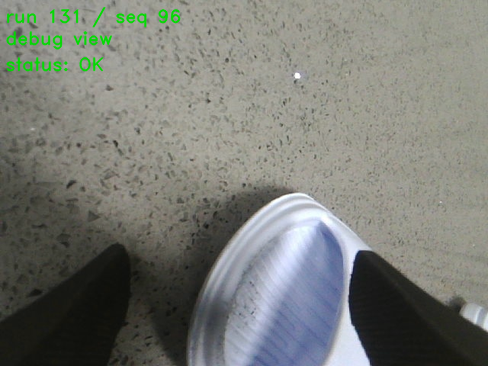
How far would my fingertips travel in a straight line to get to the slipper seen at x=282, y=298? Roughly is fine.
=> 2 inches
